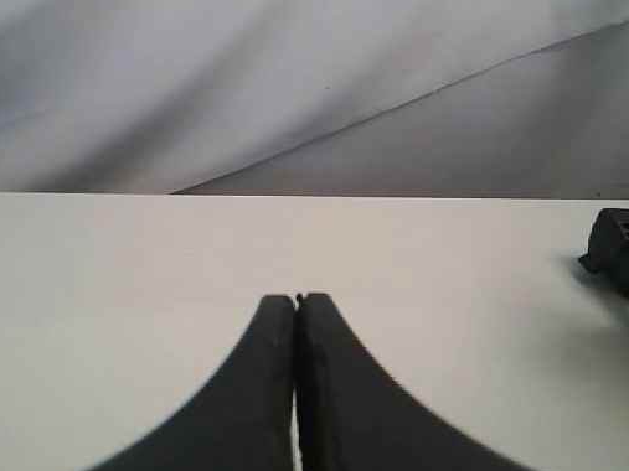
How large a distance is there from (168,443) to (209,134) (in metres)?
0.89

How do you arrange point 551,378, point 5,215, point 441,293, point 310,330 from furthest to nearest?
point 5,215, point 441,293, point 551,378, point 310,330

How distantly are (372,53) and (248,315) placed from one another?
571 mm

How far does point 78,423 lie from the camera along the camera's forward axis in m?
0.38

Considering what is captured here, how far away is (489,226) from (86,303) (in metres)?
0.43

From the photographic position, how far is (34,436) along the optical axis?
372 millimetres

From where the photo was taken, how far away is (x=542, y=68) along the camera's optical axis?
1004 mm

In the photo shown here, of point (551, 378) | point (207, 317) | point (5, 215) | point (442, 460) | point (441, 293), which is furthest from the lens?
point (5, 215)

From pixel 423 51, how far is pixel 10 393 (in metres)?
0.77

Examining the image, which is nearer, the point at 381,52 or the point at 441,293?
the point at 441,293

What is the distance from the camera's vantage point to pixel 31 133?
867mm

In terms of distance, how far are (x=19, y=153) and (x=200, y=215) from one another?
0.39 metres

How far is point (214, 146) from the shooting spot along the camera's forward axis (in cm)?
94.1

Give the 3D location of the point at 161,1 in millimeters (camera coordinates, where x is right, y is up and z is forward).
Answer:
(-210, 322, 820)

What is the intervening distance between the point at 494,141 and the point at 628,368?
2.104 feet

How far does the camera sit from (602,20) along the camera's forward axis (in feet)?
3.20

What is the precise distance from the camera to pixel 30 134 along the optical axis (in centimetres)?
86.8

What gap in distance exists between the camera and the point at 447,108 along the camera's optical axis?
100.5 centimetres

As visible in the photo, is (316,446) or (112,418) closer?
(316,446)

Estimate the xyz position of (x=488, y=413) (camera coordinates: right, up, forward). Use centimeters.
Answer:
(11.5, -11.7, 42.0)

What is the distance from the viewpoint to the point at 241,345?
96mm

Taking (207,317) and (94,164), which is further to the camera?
(94,164)

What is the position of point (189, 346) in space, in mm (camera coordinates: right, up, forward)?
(-93, -82, 457)
